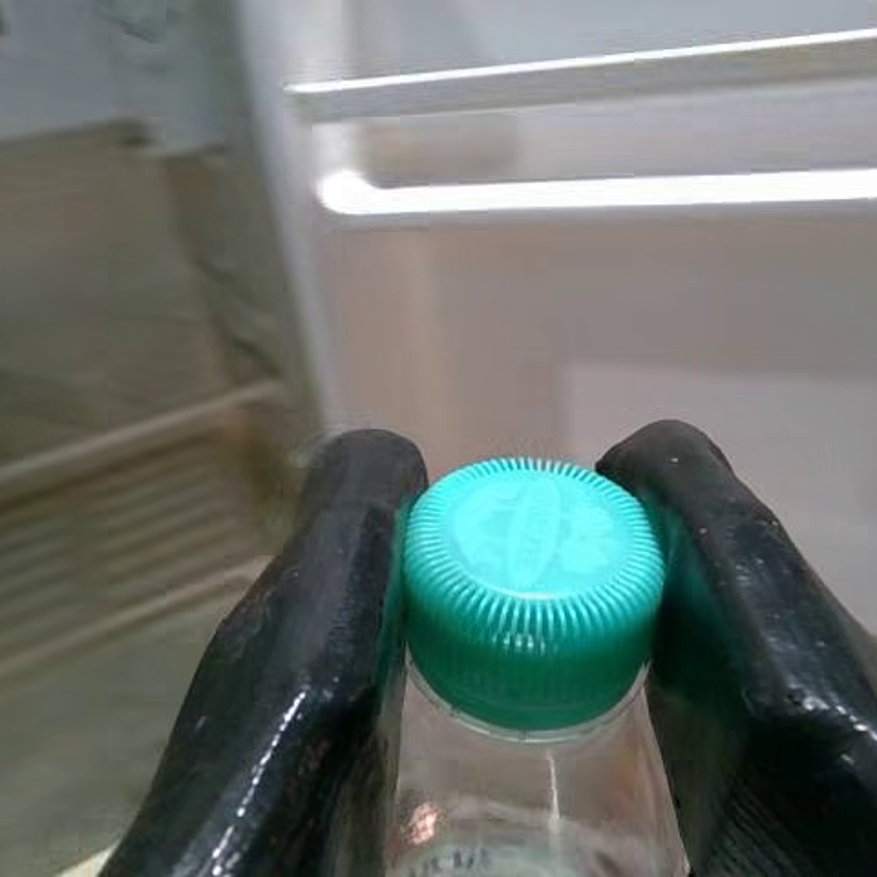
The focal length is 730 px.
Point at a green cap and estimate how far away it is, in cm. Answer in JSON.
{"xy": [534, 558], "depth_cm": 7.6}
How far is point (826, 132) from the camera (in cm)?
25.5
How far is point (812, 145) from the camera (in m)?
0.257
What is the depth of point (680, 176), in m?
0.280
